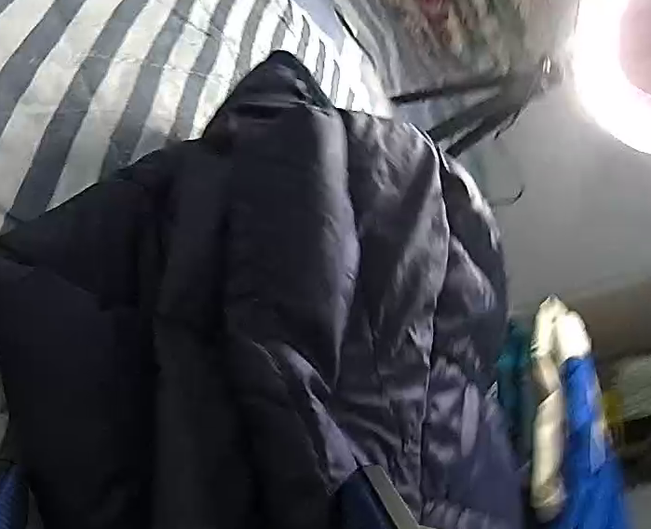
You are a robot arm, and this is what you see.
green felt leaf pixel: green felt leaf not visible
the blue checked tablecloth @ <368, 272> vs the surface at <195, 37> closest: not in frame
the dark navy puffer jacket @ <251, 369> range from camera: 5.2 in
